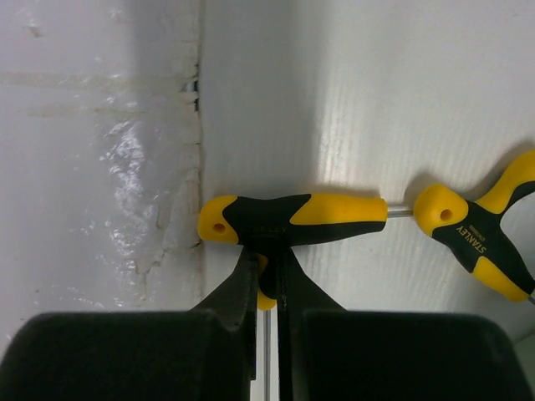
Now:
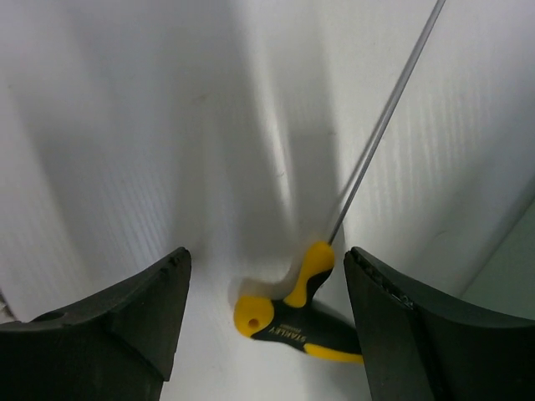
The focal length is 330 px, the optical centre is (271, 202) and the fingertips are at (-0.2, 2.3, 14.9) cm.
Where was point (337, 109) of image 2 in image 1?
out of view
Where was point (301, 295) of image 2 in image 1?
[500, 201]
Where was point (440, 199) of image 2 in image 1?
out of view
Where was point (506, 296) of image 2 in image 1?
out of view
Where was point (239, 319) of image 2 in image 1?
[430, 206]
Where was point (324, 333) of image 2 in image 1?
[502, 254]
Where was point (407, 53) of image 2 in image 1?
out of view
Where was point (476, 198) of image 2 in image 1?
out of view
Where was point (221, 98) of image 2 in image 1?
out of view
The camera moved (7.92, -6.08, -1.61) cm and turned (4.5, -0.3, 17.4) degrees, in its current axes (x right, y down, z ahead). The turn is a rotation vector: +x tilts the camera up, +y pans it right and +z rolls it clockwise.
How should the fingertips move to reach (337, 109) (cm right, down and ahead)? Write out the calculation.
Same point in image 1: out of view, so can't triangulate
Depth by eye ≈ 13.7 cm
Right of the camera = (x − centre x) × depth ÷ focal length = (337 − 271) × 13.7 ÷ 330 = 2.7 cm
Down from the camera = (y − centre y) × depth ÷ focal length = (109 − 202) × 13.7 ÷ 330 = -3.9 cm
From the fingertips = (right, down, depth) − fingertips = (2.7, -3.9, 13.7) − (-0.2, 2.3, 14.9) = (2.9, -6.2, -1.2) cm
If I closed now, would that point be between the fingertips? no
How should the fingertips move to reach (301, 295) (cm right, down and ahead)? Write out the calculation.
Same point in image 1: (500, 201)
Lens distortion: small
With the camera's turn undone = (500, 201) rotated by (-4.5, 0.3, -17.4) degrees = (494, 158)
Parallax in x = 494 − 301 = 193 px
Pixels from centre = 494 − 271 = 223 px
Depth = (focal length × move right − pixels from centre × move ahead) ÷ parallax = (330 × 7.92 − 223 × (-1.61)) ÷ 193 = (2613.6 − (-359.03)) ÷ 193 = 2972.63 ÷ 193 = 15.4 cm
Right of the camera = (x − centre x) × depth ÷ focal length = (301 − 271) × 15.4 ÷ 330 = 1.4 cm
Down from the camera = (y − centre y) × depth ÷ focal length = (295 − 202) × 15.4 ÷ 330 = 4.3 cm
From the fingertips = (right, down, depth) − fingertips = (1.4, 4.3, 15.4) − (-0.2, 2.3, 14.9) = (1.6, 2.0, 0.5) cm
If I closed now, would that point be between the fingertips? maybe
